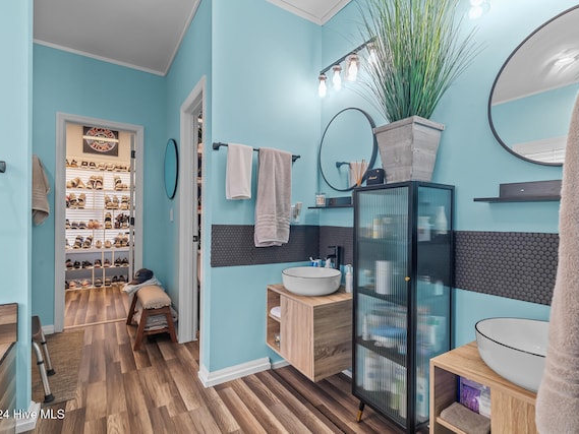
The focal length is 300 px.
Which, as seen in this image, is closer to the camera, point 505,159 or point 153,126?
point 505,159

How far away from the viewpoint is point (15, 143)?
63.6 inches

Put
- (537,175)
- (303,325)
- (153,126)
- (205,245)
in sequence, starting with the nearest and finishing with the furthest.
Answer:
(537,175)
(303,325)
(205,245)
(153,126)

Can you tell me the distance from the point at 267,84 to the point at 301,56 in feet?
1.48

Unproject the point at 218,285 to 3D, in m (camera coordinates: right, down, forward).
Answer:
(-0.50, 0.48, 2.12)

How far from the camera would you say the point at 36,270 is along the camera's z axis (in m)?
3.05

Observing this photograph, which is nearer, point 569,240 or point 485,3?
point 569,240

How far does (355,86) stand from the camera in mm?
2187

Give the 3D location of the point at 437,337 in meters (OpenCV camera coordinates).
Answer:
(0.75, 0.62, 1.52)

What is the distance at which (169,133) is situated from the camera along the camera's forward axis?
3.46 meters

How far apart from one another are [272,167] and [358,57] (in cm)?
97

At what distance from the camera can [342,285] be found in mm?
2219

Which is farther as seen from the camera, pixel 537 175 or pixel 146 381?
pixel 146 381

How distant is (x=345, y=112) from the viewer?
2.26 m

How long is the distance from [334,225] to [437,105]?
1092 mm

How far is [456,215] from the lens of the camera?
155 centimetres

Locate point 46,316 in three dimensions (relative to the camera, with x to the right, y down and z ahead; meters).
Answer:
(-2.42, 0.99, 3.07)

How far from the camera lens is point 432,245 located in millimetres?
1482

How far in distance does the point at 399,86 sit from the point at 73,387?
2769 mm

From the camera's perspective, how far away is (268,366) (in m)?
2.30

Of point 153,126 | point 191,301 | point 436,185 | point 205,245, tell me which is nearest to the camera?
point 436,185

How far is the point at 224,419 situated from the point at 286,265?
107 centimetres

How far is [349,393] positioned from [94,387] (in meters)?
1.72
